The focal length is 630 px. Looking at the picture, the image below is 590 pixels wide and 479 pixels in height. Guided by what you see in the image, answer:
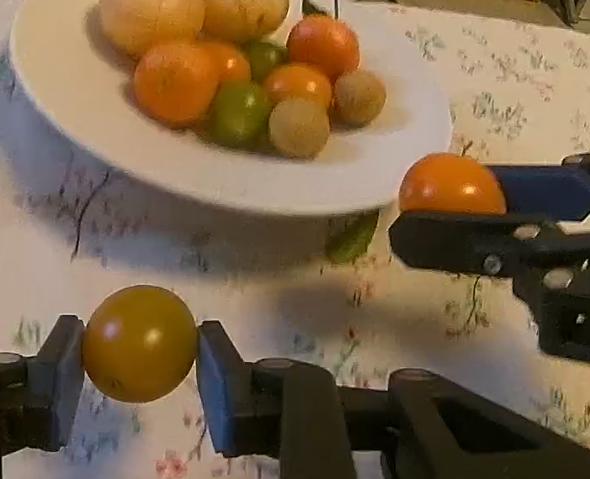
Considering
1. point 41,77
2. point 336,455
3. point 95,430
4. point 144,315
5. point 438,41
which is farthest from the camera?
point 438,41

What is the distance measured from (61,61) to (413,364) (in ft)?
0.657

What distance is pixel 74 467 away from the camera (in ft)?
0.589

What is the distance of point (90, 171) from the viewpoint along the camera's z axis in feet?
0.841

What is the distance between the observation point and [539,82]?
447mm

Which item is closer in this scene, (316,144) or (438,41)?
(316,144)

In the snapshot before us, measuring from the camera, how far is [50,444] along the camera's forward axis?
99 millimetres

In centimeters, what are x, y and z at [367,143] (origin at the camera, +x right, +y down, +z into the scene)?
(3.5, -4.5, 29.7)

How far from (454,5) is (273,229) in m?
1.234

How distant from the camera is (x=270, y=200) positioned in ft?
0.745

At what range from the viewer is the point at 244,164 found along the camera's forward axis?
0.276 m

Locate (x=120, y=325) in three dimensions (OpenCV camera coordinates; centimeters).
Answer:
(-4.0, 2.0, 14.0)

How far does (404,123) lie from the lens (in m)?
0.304

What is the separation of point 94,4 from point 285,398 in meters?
0.267

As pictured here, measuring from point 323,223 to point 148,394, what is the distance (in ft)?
0.513

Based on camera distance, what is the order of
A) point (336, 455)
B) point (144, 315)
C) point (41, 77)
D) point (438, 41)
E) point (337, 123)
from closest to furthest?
point (336, 455), point (144, 315), point (41, 77), point (337, 123), point (438, 41)

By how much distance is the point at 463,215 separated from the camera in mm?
179

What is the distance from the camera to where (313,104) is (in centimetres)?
27.7

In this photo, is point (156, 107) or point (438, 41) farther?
point (438, 41)

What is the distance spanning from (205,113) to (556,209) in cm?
16.2

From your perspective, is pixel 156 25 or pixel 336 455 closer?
pixel 336 455

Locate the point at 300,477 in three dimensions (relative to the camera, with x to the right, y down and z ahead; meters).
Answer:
(0.002, 0.029, 0.074)

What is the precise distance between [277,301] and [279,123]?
7.9 centimetres
